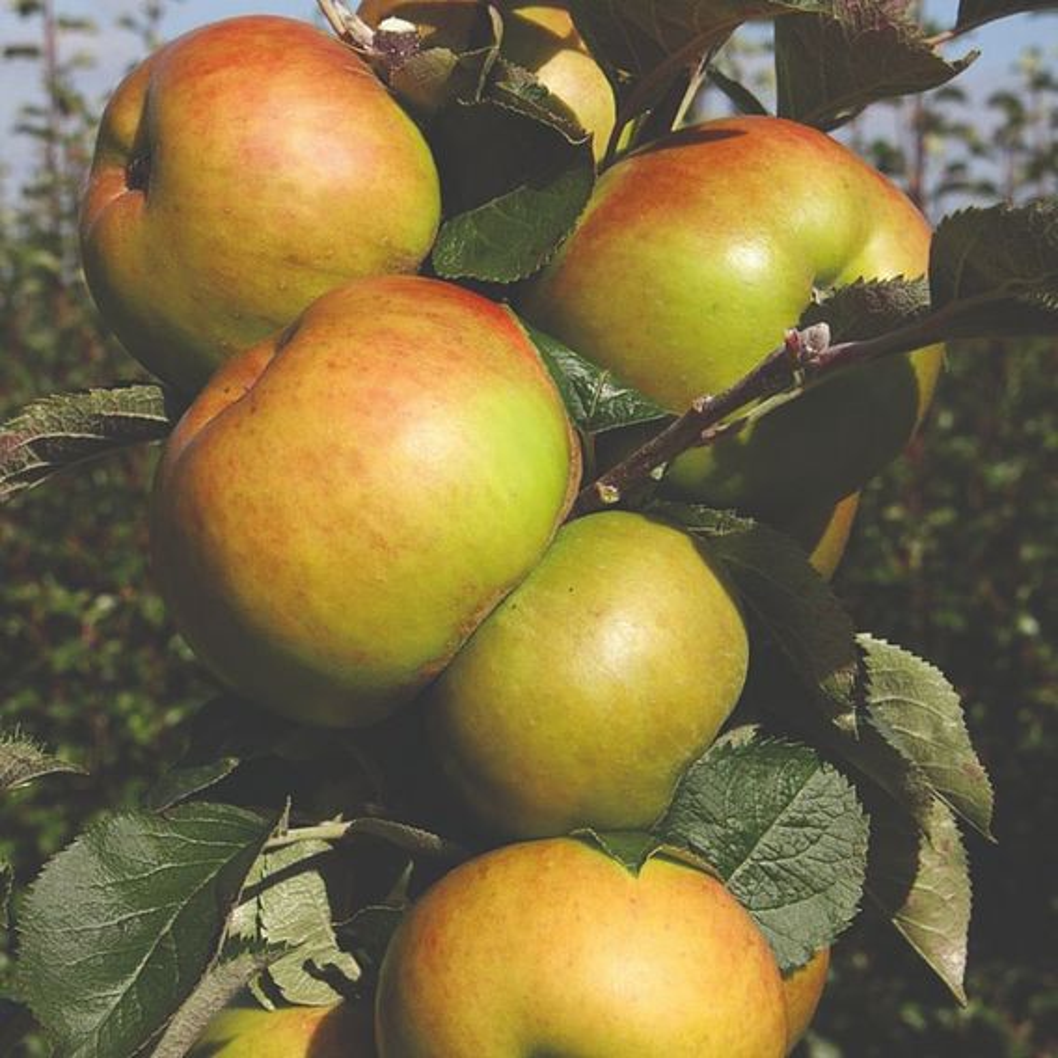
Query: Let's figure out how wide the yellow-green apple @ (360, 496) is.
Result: About 3.2 inches
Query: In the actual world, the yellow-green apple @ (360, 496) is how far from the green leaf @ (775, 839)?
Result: About 4.2 inches
